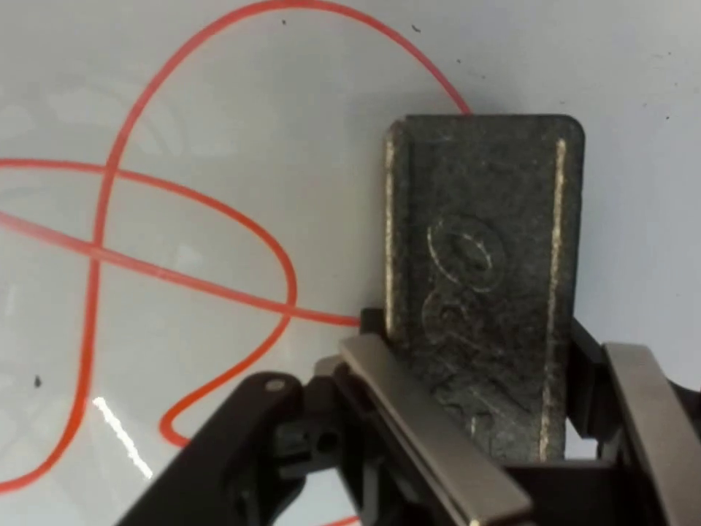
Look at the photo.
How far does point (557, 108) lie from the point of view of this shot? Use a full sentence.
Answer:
Seen from the camera, point (557, 108) lies at a depth of 0.181 metres.
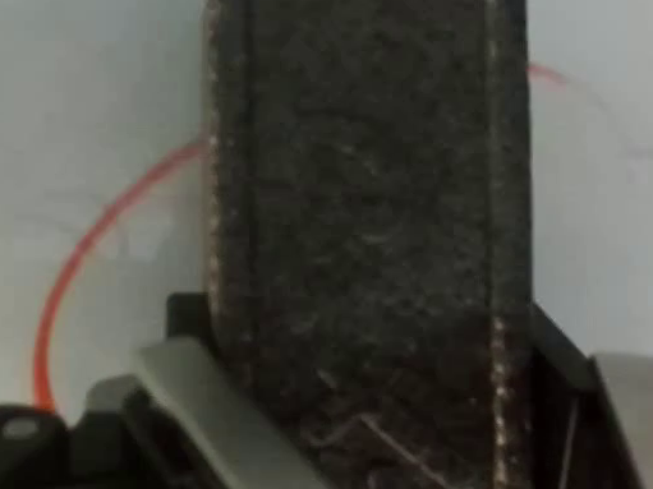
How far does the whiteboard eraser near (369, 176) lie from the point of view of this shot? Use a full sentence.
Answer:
Seen from the camera, the whiteboard eraser near (369, 176) lies at a depth of 0.141 metres.
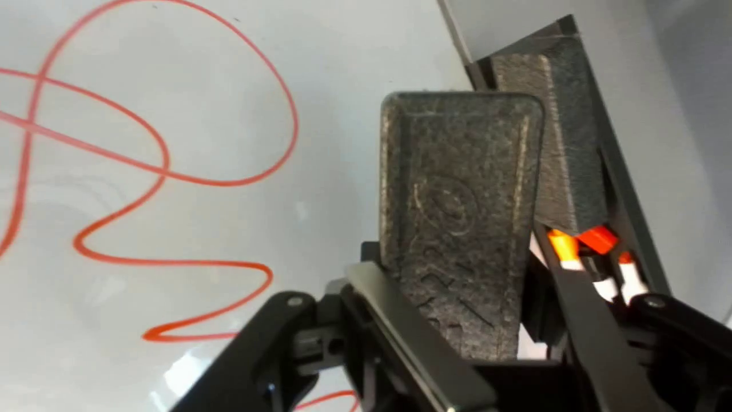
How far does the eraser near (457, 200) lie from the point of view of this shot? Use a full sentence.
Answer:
Seen from the camera, the eraser near (457, 200) lies at a depth of 0.135 metres.
